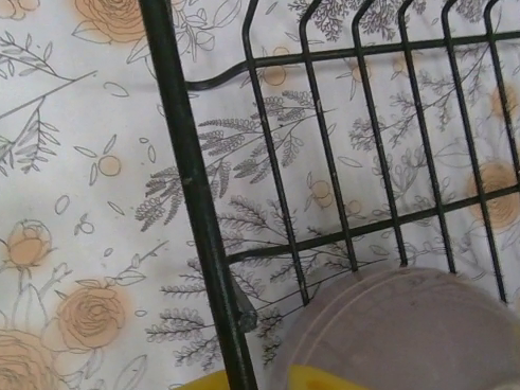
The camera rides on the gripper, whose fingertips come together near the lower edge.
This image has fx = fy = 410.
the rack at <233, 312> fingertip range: 3 centimeters
